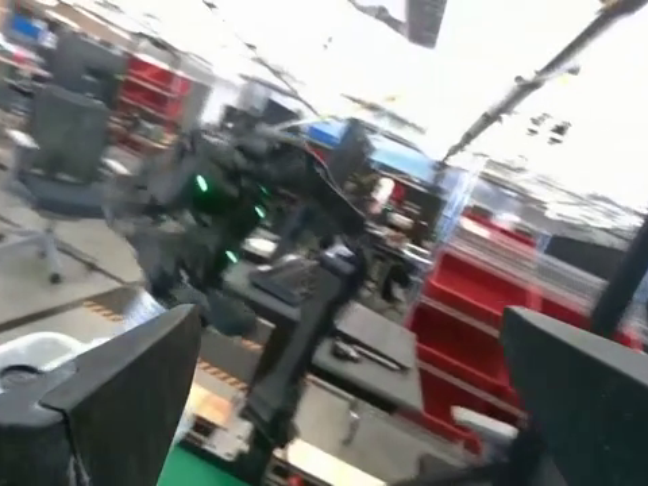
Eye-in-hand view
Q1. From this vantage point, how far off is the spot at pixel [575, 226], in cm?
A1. 303.0 centimetres

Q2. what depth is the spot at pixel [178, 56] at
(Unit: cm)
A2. 442.6 centimetres

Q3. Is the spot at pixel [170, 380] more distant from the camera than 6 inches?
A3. no

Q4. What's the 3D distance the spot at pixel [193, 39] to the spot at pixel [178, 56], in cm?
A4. 22.3 centimetres

